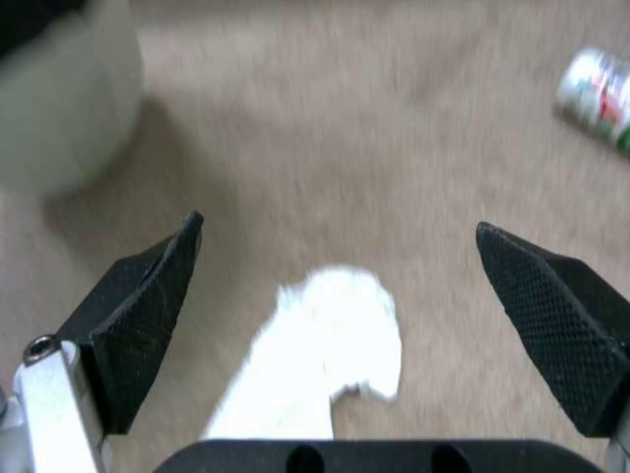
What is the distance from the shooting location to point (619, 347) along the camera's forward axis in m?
0.067

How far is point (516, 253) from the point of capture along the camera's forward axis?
0.320 feet

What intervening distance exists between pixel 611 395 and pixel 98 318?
0.116m

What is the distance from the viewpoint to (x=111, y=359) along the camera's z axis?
7.0 centimetres

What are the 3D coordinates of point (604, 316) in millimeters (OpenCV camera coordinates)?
(67, 14, 72)

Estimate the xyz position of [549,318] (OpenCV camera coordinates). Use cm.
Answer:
(6.3, 1.6, 8.4)

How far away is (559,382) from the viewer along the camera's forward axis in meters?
0.082

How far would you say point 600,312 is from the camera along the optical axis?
0.240 feet

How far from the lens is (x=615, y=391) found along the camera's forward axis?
67 mm

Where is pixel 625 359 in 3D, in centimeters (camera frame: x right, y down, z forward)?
(6.6, 1.9, 6.6)

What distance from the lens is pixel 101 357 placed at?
2.70 inches

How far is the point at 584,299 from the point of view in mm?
77

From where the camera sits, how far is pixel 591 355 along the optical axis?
72 millimetres

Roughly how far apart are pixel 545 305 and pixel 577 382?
16mm
